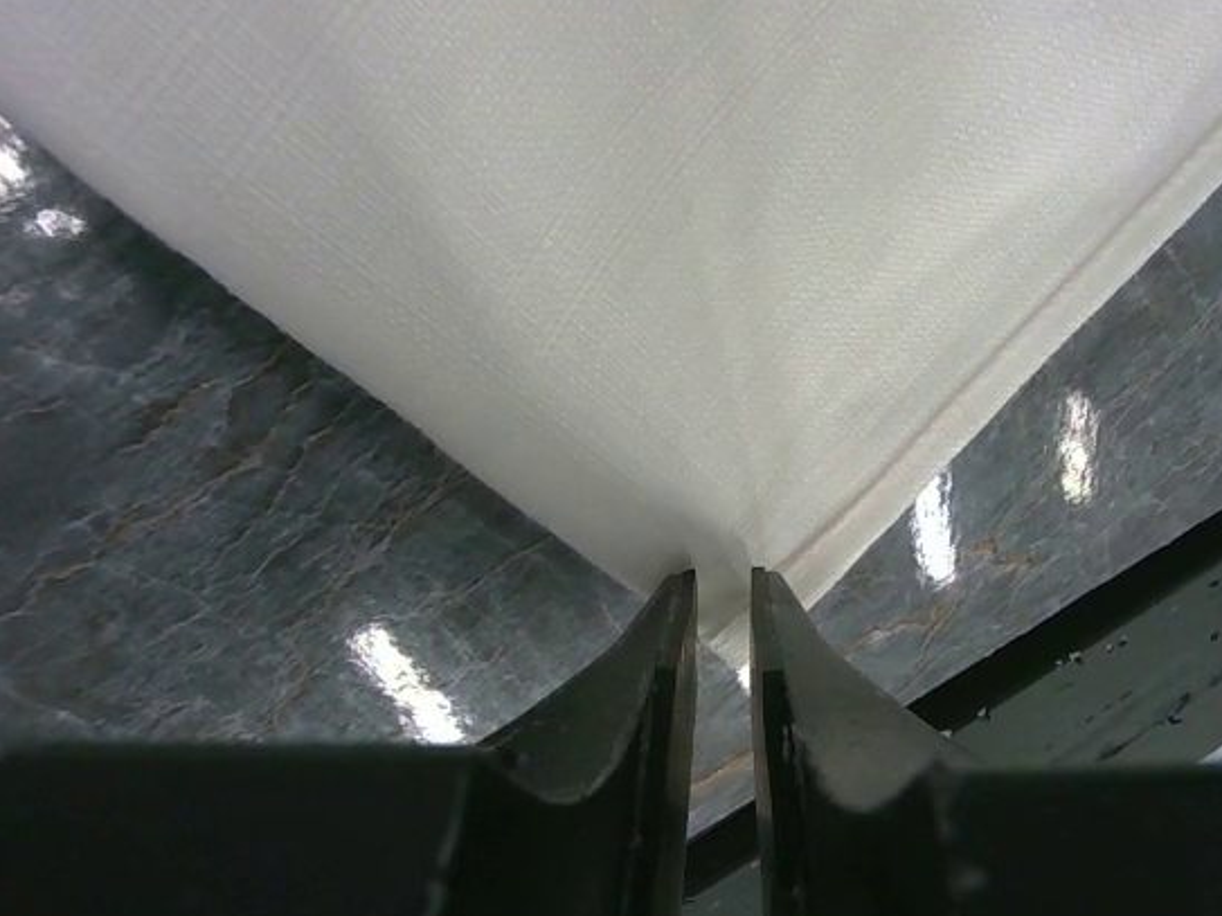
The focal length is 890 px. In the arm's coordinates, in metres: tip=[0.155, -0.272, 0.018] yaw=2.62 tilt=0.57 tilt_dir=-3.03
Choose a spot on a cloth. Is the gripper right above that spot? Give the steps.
Cloth: pixel (701, 232)
Going straight down, the gripper lands at: (681, 546)
Error right in the picture: about 0.002 m
Error up in the picture: about 0.058 m
Picture right, in the arm's axes = (cos(yaw), sin(yaw)) = (cos(2.62), sin(2.62)) = (-0.867, 0.498)
Picture up, in the arm's axes = (-sin(yaw), cos(yaw)) = (-0.498, -0.867)
Move = error right * picture right + error up * picture up = 0.002 * (-0.867, 0.498) + 0.058 * (-0.498, -0.867) = (-0.031, -0.049) m
Goal = tip + move = (0.155, -0.272) + (-0.031, -0.049) = (0.124, -0.321) m
Length of the move = sqrt((-0.031)^2 + (-0.049)^2) = 0.058 m
Lined up (within 0.02 m)? 0.058 >= 0.02, so no
